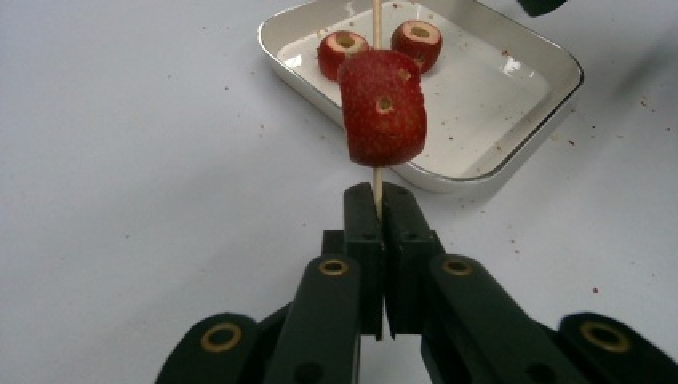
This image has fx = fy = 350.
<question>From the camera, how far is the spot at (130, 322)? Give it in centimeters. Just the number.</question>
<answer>11.8</answer>
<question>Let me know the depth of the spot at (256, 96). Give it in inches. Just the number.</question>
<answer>7.3</answer>
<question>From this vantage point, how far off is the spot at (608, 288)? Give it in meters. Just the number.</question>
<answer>0.144</answer>
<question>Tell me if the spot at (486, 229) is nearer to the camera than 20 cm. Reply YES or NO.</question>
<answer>YES</answer>
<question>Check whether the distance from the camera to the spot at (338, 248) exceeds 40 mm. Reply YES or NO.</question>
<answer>YES</answer>
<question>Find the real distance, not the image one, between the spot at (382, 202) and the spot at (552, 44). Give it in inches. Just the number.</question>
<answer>7.8</answer>
